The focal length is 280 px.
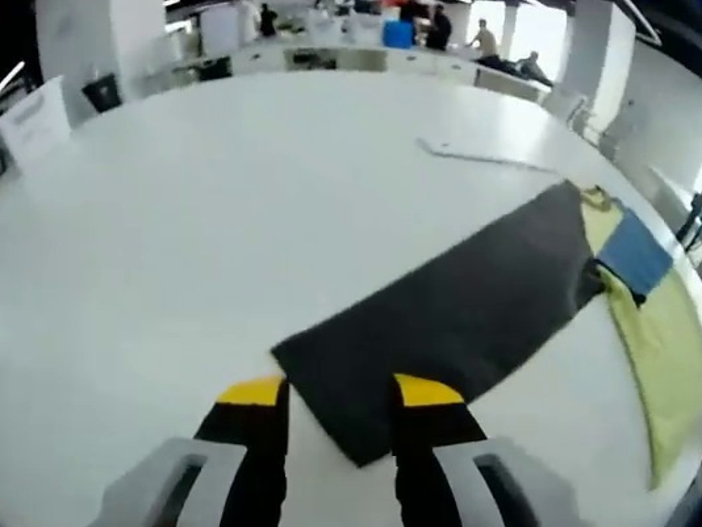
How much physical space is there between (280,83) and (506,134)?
53.1 cm

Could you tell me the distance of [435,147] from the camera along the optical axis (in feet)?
1.13

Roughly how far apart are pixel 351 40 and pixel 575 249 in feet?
7.40

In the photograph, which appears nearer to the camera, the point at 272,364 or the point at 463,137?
the point at 272,364

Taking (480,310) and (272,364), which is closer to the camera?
(272,364)

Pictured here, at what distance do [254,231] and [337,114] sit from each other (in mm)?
296

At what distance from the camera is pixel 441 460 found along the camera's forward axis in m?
0.05

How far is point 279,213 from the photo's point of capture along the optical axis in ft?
0.76

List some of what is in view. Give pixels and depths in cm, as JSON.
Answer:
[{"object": "black sleeve", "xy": [459, 313], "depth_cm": 17.6}, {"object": "white strip", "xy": [485, 154], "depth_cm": 35.6}]

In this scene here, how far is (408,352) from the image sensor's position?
157mm

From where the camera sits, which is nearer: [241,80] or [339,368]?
[339,368]

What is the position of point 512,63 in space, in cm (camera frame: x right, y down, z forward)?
(157.1, -189.6, 182.6)

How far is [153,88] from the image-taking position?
1.54 metres

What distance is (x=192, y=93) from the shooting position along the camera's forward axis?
1.837 ft

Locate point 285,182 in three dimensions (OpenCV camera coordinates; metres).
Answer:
(-0.064, -0.082, 0.266)

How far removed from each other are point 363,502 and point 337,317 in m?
0.11

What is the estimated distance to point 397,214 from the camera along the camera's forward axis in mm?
242

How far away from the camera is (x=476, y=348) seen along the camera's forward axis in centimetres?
15.9
